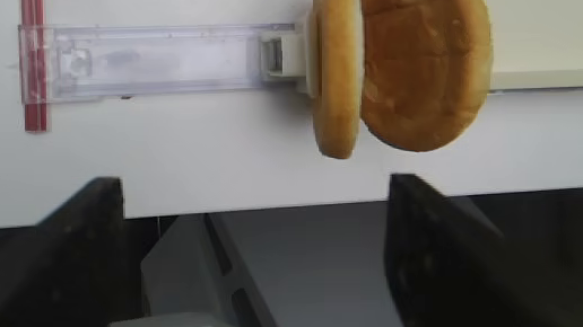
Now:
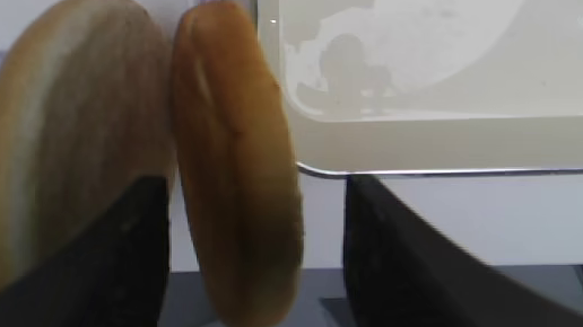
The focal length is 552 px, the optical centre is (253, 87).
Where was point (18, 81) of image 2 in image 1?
out of view
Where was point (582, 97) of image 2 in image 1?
[578, 57]
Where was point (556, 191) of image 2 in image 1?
[574, 127]
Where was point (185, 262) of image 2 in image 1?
[331, 195]
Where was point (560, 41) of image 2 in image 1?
[560, 19]
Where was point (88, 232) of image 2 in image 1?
on the gripper
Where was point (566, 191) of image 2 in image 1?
[580, 127]
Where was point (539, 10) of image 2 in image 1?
[545, 0]
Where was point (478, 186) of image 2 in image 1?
[526, 125]
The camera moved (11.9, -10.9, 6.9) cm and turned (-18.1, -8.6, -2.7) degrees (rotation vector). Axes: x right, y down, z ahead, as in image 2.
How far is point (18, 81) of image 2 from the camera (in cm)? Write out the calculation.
In image 1: out of view, so can't triangulate
Depth by eye ≈ 11.7 cm
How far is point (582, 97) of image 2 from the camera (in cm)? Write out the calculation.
In image 1: (578, 57)
Lens distortion: small
Without the rotation = (578, 57) rotated by (18.1, 8.6, 2.7) degrees = (737, -121)
Shift in y = -121 − 97 = -218 px
Pixels from centre = -121 − 87 = -208 px
Depth = (focal length × move down − pixels from centre × move ahead) ÷ shift = (552 × (-10.9) − (-208) × 6.9) ÷ (-218) = (-6016.8 − (-1435.2)) ÷ (-218) = -4581.6 ÷ (-218) = 21.0 cm
